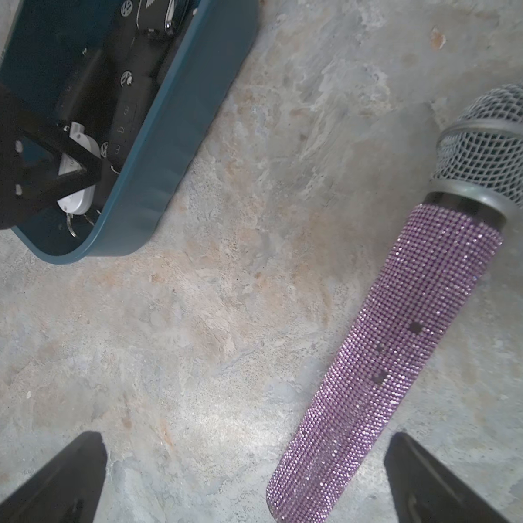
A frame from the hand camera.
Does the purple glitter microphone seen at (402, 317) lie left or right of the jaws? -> The side of the gripper that the purple glitter microphone is on is the right.
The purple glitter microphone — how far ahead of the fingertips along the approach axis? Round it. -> Depth-wise, along the approach, the purple glitter microphone lies in front of the fingers by 6 cm.
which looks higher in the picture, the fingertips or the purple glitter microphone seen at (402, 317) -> The purple glitter microphone seen at (402, 317) is higher in the picture.
